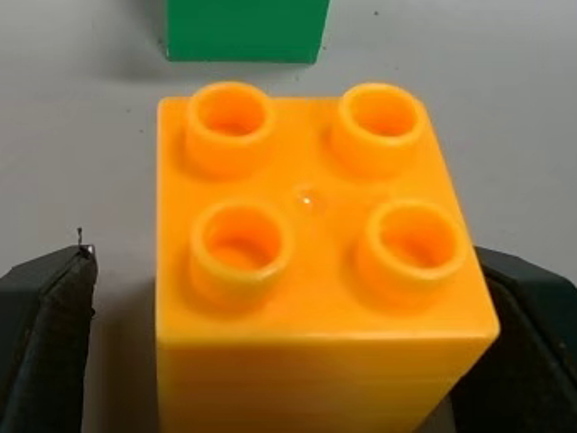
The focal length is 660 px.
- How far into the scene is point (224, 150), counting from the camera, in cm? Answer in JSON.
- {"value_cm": 7.3}
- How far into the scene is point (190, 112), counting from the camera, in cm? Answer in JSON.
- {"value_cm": 7.5}
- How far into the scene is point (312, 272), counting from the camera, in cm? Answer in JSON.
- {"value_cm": 6.9}
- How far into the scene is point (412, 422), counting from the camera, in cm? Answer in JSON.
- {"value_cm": 8.2}
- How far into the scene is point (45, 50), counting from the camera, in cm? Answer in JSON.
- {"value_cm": 13.8}
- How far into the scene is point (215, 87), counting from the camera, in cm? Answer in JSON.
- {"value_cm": 7.8}
